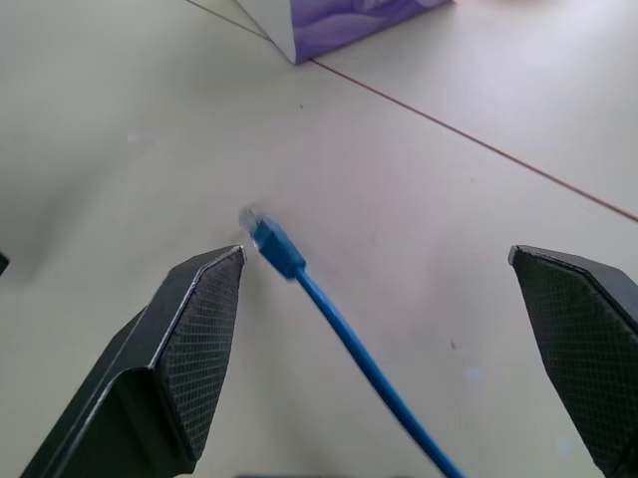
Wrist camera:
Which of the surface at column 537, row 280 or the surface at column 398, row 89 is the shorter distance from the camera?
The surface at column 537, row 280 sits closer.

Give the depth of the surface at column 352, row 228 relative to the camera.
Roughly 17.0 cm.

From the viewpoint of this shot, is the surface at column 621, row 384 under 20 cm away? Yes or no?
Yes

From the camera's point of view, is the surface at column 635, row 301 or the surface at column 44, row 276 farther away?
I think the surface at column 44, row 276.

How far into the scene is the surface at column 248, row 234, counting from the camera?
I'd say 16.7 cm.

